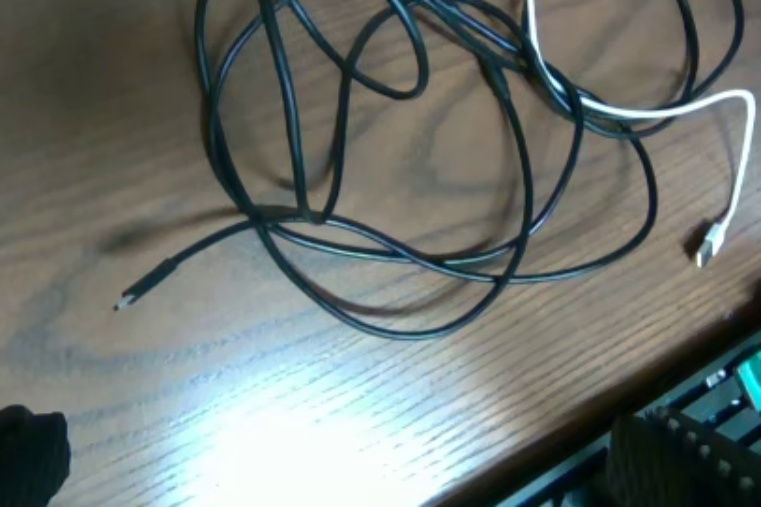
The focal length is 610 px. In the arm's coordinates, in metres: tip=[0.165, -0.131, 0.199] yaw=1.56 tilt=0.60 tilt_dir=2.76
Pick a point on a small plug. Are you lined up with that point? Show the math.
Small plug: at (715, 240)
Going straight down, the gripper lands at: (238, 337)
Gap right in the picture ≈ 0.279 m
Gap up in the picture ≈ 0.054 m
Picture right, in the arm's axes = (cos(yaw), sin(yaw)) = (cos(1.56), sin(1.56)) = (0.011, 1.000)
Picture up, in the arm's axes = (-sin(yaw), cos(yaw)) = (-1.000, 0.011)
Move = gap right × picture right + gap up × picture up = 0.279 × (0.011, 1.000) + 0.054 × (-1.000, 0.011) = (-0.051, 0.280) m
Goal = tip + move = (0.165, -0.131) + (-0.051, 0.280) = (0.114, 0.149) m
Length of the move = √((-0.051)² + 0.280²) = 0.285 m
Lined up (within 0.02 m)? 0.285 ≥ 0.02, so no
